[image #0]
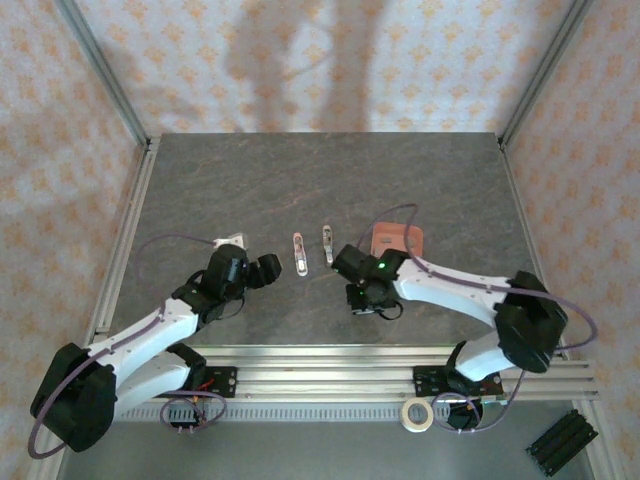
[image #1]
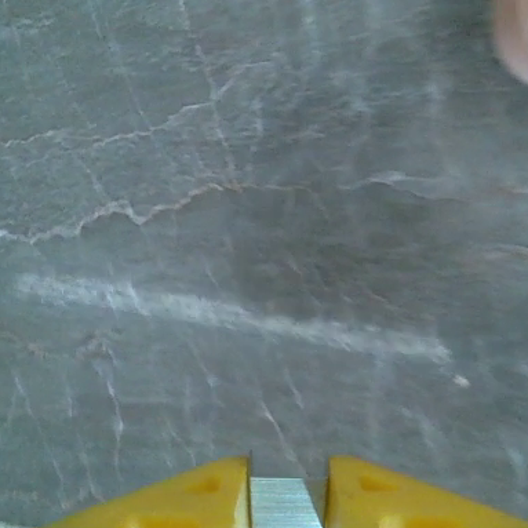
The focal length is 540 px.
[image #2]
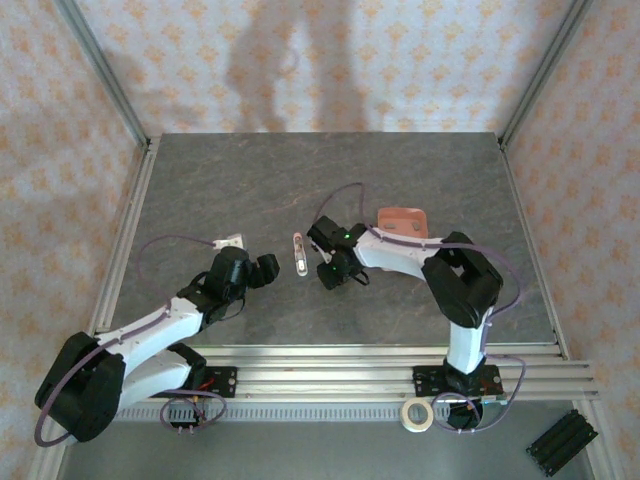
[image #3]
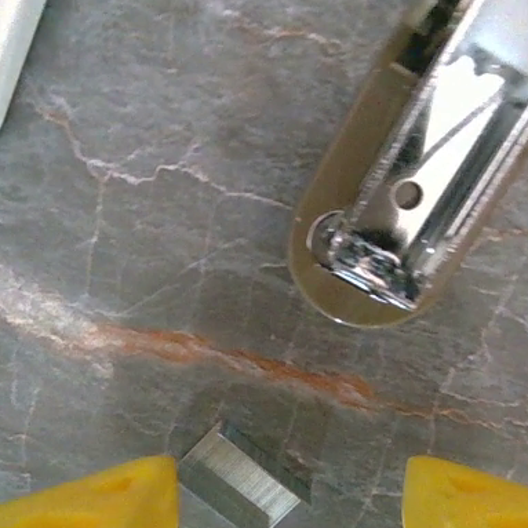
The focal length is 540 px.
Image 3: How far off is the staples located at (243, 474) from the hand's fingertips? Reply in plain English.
approx 13 mm
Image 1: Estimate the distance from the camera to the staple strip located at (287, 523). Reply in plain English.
About 91 mm.
